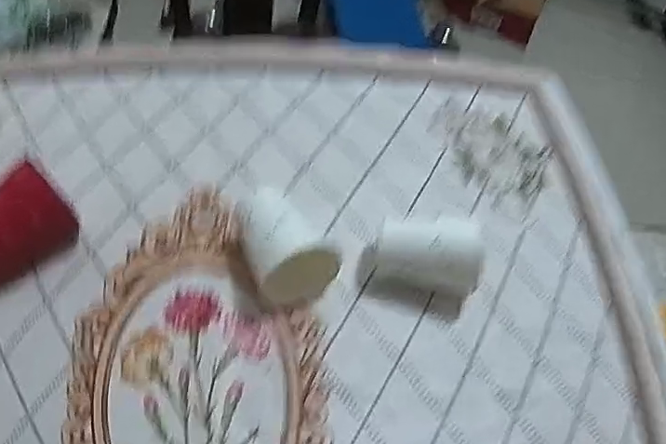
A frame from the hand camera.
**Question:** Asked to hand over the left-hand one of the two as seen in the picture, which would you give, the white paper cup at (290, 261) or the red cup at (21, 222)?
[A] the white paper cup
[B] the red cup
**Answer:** [B]

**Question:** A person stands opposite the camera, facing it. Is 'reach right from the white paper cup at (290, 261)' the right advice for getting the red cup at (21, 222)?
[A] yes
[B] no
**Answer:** [A]

